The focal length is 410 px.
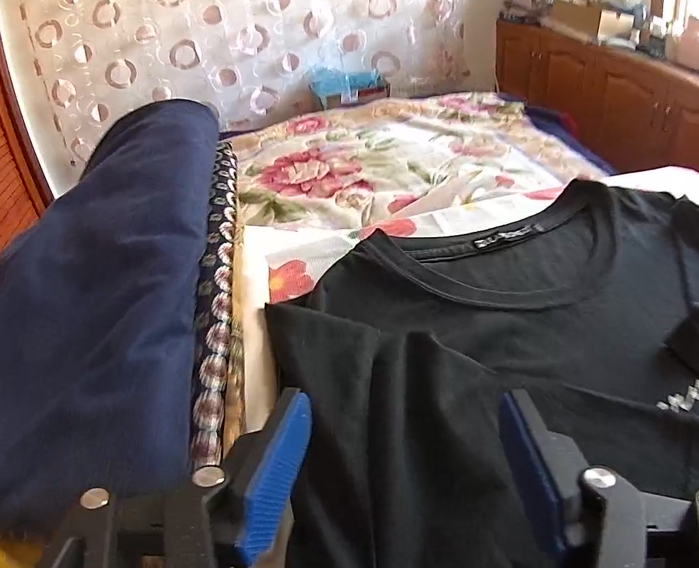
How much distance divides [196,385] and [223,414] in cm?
1.6

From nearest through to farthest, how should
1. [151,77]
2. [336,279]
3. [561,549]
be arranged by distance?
1. [561,549]
2. [336,279]
3. [151,77]

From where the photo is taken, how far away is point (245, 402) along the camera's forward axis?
0.608 feet

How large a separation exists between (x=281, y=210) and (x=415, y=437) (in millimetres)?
716

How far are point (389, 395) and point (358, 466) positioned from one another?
3.8cm

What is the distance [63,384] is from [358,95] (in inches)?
67.41

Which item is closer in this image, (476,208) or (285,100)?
(476,208)

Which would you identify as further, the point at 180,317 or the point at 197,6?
the point at 197,6

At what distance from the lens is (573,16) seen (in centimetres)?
127.0

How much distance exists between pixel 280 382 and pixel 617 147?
1617mm

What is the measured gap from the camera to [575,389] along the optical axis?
18.0cm

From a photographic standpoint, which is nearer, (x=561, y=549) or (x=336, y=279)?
(x=561, y=549)

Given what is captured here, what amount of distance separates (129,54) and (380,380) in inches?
75.72

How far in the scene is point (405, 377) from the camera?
0.193 m

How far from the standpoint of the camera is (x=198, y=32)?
4.806 feet

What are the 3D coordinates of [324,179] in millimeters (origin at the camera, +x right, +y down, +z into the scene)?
(-59, -238, 916)

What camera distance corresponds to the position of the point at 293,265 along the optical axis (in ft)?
0.977

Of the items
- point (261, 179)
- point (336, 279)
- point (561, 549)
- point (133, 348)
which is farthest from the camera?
point (261, 179)

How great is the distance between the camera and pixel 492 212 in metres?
0.315

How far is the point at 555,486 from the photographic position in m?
0.066

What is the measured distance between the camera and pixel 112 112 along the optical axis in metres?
1.572

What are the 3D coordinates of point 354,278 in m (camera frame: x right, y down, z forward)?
(0.003, -0.004, 0.261)

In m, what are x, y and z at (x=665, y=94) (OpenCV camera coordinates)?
(1.042, -0.668, 0.976)
